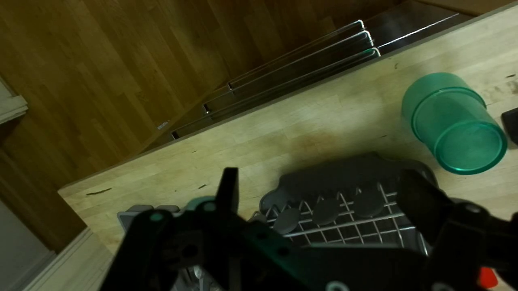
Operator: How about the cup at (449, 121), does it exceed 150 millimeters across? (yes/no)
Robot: no
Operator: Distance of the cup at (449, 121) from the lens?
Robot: Around 31.9 centimeters.
